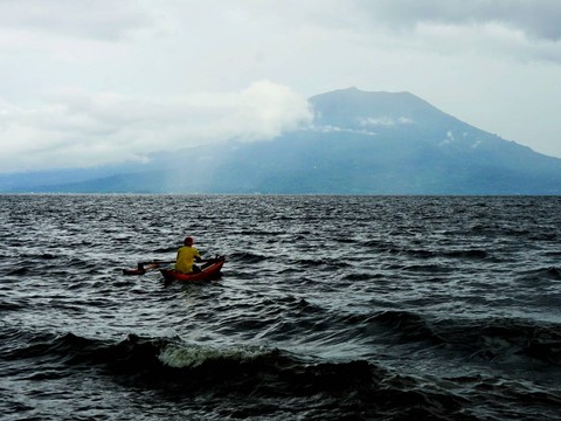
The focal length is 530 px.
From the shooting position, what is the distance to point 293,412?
1012 centimetres

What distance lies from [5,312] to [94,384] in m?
8.59

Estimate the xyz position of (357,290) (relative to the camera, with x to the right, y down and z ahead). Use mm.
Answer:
(3230, 3379, 22221)

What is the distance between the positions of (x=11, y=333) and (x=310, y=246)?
87.3 feet

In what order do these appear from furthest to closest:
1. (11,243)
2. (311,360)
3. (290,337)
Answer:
1. (11,243)
2. (290,337)
3. (311,360)

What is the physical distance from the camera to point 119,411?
1039cm

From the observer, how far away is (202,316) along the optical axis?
61.0ft

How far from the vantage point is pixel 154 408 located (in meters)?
10.5

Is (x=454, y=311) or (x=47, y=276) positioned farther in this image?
(x=47, y=276)

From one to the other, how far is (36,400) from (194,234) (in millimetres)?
42827

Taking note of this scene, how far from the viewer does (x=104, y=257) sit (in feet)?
115

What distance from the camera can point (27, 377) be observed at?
41.0 feet

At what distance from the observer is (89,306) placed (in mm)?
20065

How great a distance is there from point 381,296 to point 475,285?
15.3 ft

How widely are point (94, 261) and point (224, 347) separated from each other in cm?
2116

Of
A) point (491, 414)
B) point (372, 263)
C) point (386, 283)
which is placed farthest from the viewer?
point (372, 263)

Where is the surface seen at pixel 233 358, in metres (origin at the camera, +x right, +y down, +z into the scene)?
(-1.15, 3.63, 13.12)

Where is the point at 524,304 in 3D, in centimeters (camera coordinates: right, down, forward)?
(871, 337, 1850)

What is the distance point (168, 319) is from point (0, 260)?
66.1 ft

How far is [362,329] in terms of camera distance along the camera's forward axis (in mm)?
15972

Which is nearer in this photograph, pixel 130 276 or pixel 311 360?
pixel 311 360

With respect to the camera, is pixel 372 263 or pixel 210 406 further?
pixel 372 263

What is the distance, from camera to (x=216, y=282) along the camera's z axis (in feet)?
83.5
